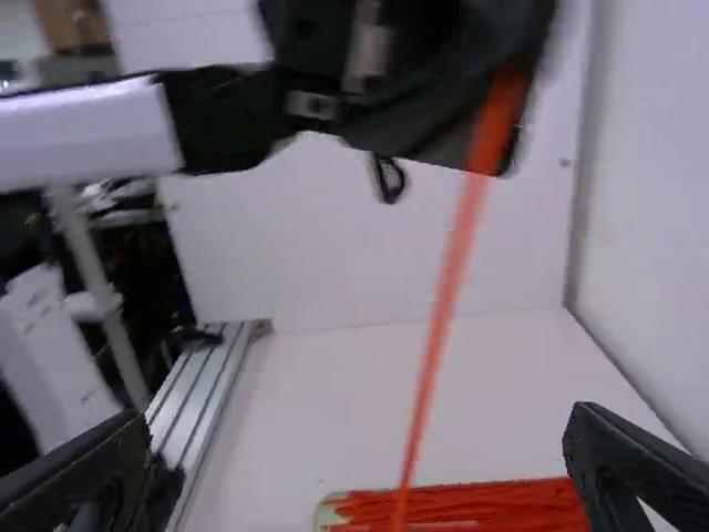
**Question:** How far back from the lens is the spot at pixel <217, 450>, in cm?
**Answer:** 65.6 centimetres

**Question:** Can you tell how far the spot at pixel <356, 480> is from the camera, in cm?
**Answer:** 58.4 centimetres

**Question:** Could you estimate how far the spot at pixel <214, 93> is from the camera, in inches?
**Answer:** 8.8 inches

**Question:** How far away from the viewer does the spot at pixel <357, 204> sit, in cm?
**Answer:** 81.0 centimetres

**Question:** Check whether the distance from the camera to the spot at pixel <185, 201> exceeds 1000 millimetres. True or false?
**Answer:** false

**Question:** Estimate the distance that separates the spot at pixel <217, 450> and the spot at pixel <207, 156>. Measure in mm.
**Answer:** 550 millimetres

